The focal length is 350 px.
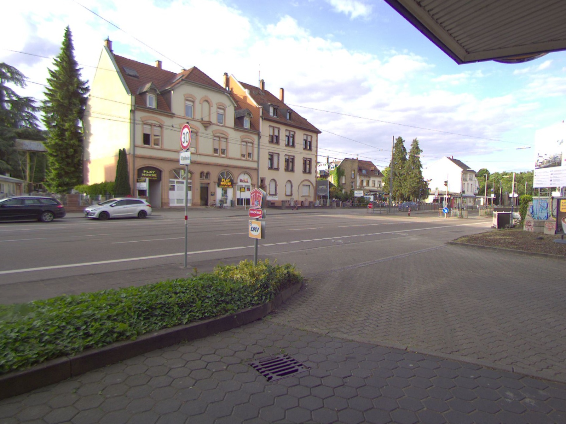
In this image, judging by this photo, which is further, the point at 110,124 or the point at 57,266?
the point at 110,124

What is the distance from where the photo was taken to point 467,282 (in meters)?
6.77

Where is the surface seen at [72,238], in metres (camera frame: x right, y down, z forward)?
(-7.54, 0.91, 12.95)

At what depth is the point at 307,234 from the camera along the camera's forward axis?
52.4ft

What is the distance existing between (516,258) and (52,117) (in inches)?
1799

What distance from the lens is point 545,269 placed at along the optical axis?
25.8ft

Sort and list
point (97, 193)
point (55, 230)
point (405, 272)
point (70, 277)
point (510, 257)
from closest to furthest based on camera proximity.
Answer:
point (70, 277)
point (405, 272)
point (510, 257)
point (55, 230)
point (97, 193)

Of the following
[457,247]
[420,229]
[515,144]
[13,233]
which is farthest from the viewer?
[515,144]

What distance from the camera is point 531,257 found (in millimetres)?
9266

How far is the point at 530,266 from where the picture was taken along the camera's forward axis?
8094 mm

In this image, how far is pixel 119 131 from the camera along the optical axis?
34499 mm

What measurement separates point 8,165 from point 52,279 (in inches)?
2515

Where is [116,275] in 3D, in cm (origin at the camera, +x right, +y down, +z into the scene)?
(-338, 124, 727)

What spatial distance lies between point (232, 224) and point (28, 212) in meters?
12.2

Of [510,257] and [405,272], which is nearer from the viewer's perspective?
[405,272]

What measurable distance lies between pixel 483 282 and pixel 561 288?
1275 millimetres

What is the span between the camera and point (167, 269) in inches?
318

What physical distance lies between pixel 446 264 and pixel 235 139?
36386 mm

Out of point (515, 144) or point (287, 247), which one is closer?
point (287, 247)

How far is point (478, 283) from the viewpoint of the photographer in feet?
21.8

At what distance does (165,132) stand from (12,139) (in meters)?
43.8

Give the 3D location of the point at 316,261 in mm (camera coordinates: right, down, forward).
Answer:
(927, 1314, 9515)

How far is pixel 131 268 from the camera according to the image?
26.3 ft
